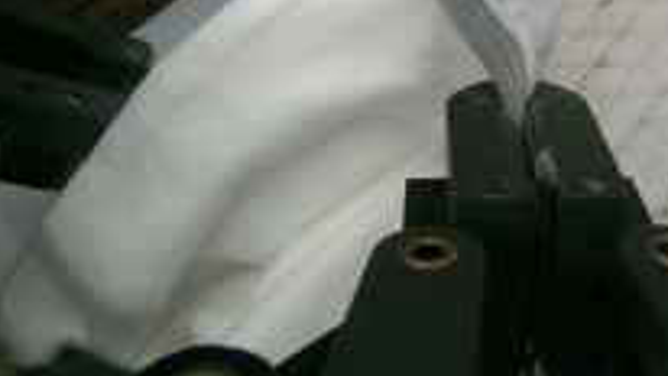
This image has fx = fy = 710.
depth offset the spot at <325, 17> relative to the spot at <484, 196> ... 8 centimetres
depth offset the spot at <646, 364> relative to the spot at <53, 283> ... -12 centimetres
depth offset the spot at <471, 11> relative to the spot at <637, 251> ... 6 centimetres
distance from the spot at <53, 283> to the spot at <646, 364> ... 15 centimetres
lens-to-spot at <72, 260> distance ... 18 centimetres
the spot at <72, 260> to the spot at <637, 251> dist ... 14 centimetres
